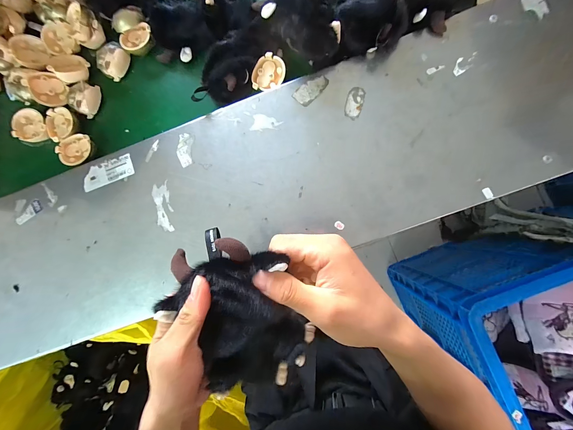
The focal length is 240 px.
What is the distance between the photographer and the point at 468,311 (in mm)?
479

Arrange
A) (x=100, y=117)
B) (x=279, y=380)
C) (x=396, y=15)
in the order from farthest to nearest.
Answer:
1. (x=100, y=117)
2. (x=396, y=15)
3. (x=279, y=380)

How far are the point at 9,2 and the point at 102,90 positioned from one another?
176mm

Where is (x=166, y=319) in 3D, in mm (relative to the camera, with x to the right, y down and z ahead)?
(-91, 80, 186)

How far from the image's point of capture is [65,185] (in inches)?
14.10

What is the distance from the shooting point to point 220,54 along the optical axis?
33.1cm

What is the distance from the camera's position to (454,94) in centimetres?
31.5

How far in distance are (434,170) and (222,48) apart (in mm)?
323

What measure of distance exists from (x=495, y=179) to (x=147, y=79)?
1.698 ft

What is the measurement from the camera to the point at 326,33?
0.298 metres

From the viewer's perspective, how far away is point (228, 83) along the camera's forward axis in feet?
1.106

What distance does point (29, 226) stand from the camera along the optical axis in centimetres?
35.9

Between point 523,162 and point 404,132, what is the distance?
152 millimetres

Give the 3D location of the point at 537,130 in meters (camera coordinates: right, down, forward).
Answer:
(0.312, -0.106, 0.304)

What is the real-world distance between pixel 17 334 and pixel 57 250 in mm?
138

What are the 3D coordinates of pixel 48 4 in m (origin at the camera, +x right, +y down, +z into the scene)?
(-0.355, -0.314, 0.364)

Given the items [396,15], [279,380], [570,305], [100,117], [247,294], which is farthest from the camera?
[570,305]

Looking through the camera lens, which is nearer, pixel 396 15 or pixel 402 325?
pixel 402 325

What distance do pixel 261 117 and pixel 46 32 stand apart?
36.3 centimetres

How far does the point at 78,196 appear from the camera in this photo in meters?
0.354

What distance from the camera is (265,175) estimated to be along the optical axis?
330 millimetres

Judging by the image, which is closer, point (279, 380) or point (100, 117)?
point (279, 380)

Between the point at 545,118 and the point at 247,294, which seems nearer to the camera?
the point at 247,294
